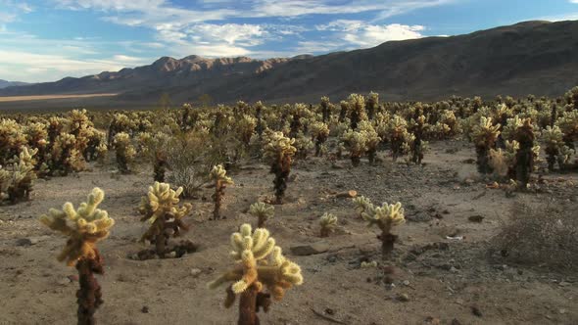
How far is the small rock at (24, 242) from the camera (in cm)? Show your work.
Endpoints: (16, 243), (34, 243)
True size: about 34.2 cm
Size in the image = 34 - 16 = 18 px
Focal length: about 460 px
Distance from the camera = focal length * true size / size in the image = 460 * 34.2 / 18 = 874.0 cm
